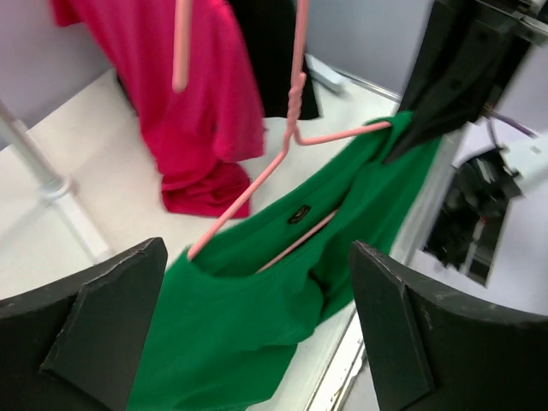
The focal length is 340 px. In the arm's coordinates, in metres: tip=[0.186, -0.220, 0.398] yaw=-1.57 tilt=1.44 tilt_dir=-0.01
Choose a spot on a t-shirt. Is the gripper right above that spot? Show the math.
T-shirt: pixel (231, 333)
Spot straight below the gripper: (253, 333)
Offset right in the image ≈ -0.018 m
Offset up in the image ≈ -0.004 m
Image right, in the arm's axes = (cos(yaw), sin(yaw)) = (cos(-1.57), sin(-1.57)) = (0.001, -1.000)
Image up, in the arm's axes = (-sin(yaw), cos(yaw)) = (1.000, 0.001)
Move = offset right × image right + offset up × image up = -0.018 × (0.001, -1.000) + (-0.004) × (1.000, 0.001) = (-0.004, 0.018) m
Target = tip + move = (0.186, -0.220) + (-0.004, 0.018) = (0.182, -0.202) m
Length of the move = √((-0.004)² + 0.018²) = 0.018 m
Lined up (within 0.02 m)? 0.018 < 0.02, so yes
